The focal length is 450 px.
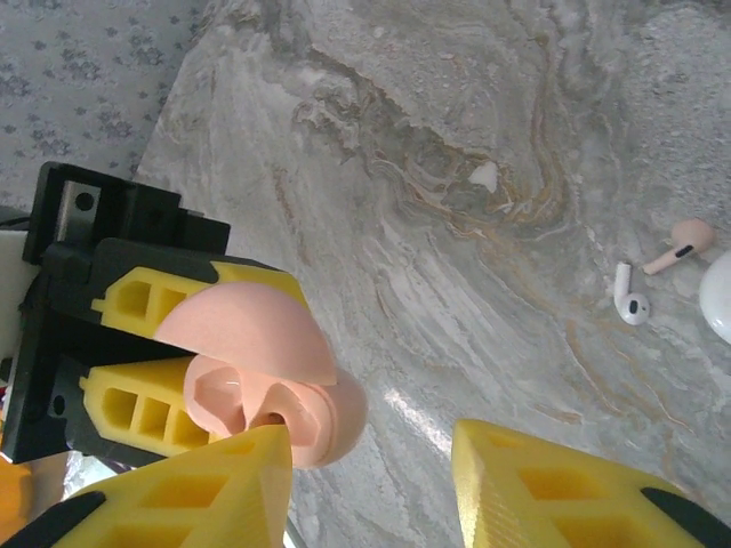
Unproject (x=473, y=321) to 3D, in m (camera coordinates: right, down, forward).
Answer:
(0.065, 0.029, 0.275)

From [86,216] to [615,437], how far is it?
24.5 cm

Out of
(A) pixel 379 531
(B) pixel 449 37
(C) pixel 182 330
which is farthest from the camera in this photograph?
(B) pixel 449 37

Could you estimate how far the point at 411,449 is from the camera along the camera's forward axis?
286 millimetres

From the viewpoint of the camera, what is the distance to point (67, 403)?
13.4 cm

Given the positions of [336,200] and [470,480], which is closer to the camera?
[470,480]

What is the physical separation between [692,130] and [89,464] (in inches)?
27.06

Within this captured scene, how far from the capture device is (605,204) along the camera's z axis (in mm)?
238

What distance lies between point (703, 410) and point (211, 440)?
0.682ft

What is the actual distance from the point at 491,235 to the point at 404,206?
2.90 inches

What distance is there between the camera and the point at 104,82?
619 millimetres

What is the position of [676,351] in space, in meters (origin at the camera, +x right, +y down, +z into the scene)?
(0.145, 0.036, 0.207)

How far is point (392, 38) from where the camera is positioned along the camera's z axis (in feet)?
1.192

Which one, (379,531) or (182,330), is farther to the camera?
(379,531)

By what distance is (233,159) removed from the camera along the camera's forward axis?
48.6cm

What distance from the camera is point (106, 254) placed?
124mm

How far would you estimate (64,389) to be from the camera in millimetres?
135

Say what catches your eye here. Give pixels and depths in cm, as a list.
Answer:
- small white fleck (484,174): 28.8 cm
